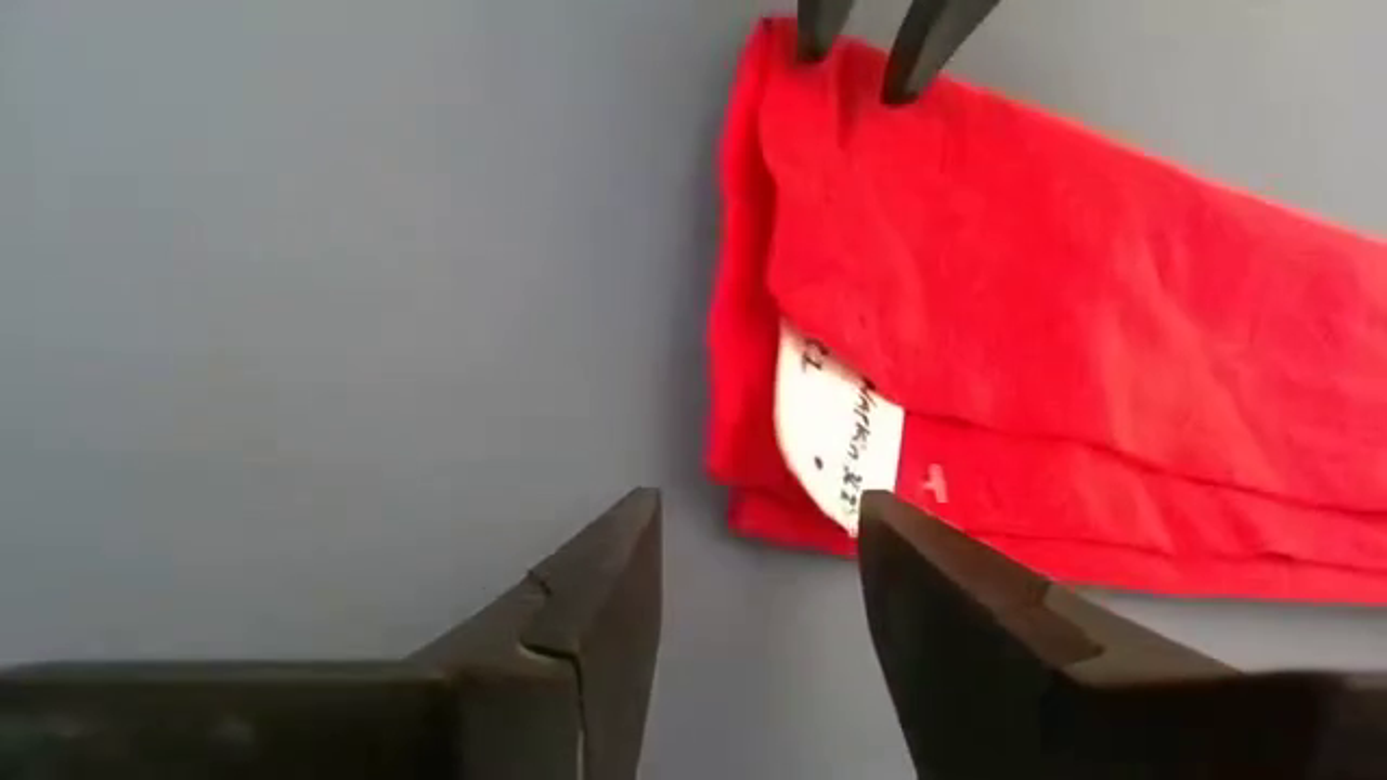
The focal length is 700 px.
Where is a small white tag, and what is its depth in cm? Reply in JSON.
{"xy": [839, 423], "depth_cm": 12.6}
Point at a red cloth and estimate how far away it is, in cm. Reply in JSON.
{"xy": [1115, 326], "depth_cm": 16.0}
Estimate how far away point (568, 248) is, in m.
0.134
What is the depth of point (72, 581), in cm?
9.0
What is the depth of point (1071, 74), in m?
0.214
